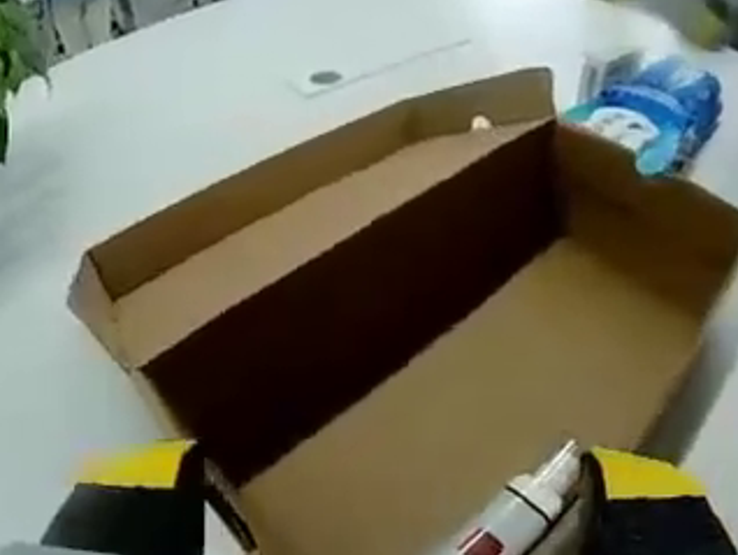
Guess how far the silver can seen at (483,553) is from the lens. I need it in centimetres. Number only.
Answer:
17.6
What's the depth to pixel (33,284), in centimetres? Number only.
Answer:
35.1
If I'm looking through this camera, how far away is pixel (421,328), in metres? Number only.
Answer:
0.294
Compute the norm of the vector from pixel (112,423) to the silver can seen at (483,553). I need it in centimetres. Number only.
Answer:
22.2
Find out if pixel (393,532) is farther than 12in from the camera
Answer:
Nope
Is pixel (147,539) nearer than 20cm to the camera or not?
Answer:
Yep
